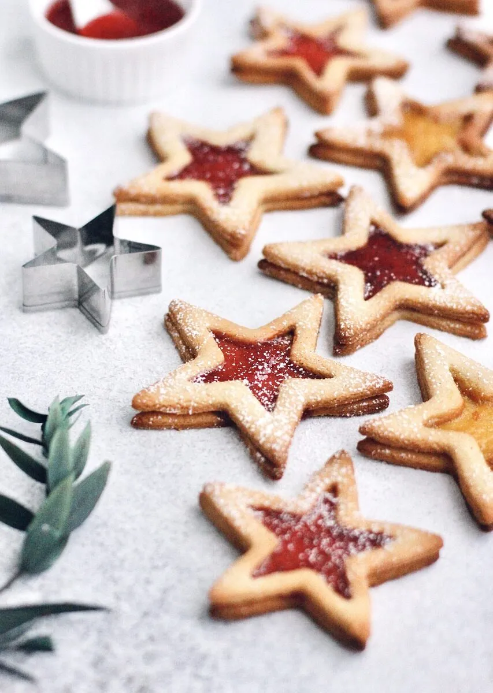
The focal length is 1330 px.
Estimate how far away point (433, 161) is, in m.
0.510
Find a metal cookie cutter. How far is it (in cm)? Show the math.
Pixel: (79, 253)
Opposite edges: (22, 269), (159, 265)
Apparent size = √((159 - 22)² + (269 - 265)²) = 137 px
Physical size ≈ 4.6 cm
Depth = focal length · physical size / apparent size = 1330 · 4.6 / 137 = 44.7 cm
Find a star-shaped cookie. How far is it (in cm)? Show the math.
Pixel: (254, 381)
Opposite edges: (138, 394), (389, 385)
Apparent size = √((389 - 138)² + (394 - 385)²) = 251 px
Physical size ≈ 7.9 cm
Depth = focal length · physical size / apparent size = 1330 · 7.9 / 251 = 41.9 cm
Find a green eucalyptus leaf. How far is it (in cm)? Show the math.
Pixel: (48, 530)
Opposite edges: (30, 574), (70, 474)
Apparent size = √((70 - 30)² + (574 - 474)²) = 108 px
Physical size ≈ 3.0 cm
Depth = focal length · physical size / apparent size = 1330 · 3.0 / 108 = 36.9 cm
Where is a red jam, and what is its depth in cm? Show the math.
Pixel: (315, 543)
Opposite edges: (263, 523), (385, 545)
Apparent size = √((385 - 263)² + (545 - 523)²) = 124 px
Physical size ≈ 3.5 cm
Depth = focal length · physical size / apparent size = 1330 · 3.5 / 124 = 37.5 cm
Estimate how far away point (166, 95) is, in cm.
54.1
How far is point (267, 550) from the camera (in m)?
0.373
